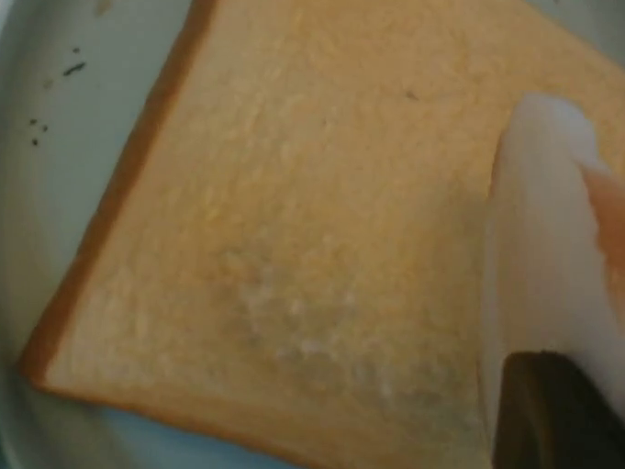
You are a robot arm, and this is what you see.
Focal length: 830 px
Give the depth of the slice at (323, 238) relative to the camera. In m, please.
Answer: 0.162
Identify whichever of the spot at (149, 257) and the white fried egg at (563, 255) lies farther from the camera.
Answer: spot at (149, 257)
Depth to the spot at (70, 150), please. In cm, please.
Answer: 16.3
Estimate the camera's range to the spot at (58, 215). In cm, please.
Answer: 16.2
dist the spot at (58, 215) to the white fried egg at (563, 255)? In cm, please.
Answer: 9.6
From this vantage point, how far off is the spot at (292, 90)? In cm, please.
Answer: 15.7
